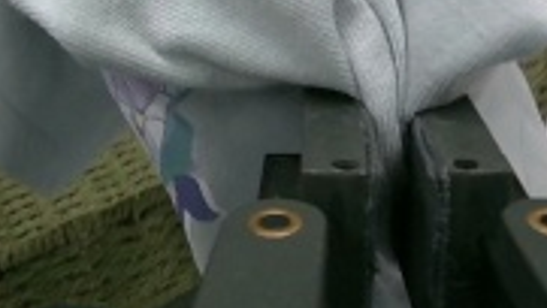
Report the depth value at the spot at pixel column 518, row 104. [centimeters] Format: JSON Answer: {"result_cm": 12.1}
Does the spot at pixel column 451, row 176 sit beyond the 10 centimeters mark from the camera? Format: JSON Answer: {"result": false}
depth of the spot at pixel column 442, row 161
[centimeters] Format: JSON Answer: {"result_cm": 8.2}
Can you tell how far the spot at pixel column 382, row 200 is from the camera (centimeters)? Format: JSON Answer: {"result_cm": 9.7}
